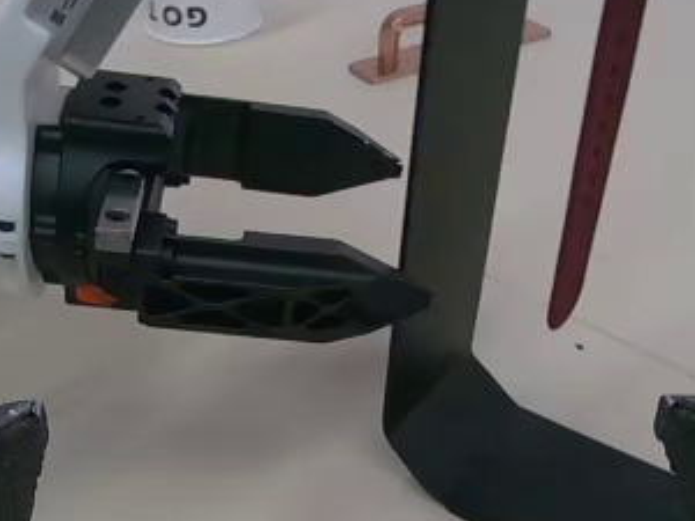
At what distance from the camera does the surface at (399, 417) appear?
About 29.0 cm.

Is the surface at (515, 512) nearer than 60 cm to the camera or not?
yes

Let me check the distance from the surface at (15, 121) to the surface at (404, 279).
About 10.8 cm.

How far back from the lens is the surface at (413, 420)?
Maybe 29.3 cm.

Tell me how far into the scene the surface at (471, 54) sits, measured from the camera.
23.0 cm.

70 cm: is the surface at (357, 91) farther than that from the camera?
no

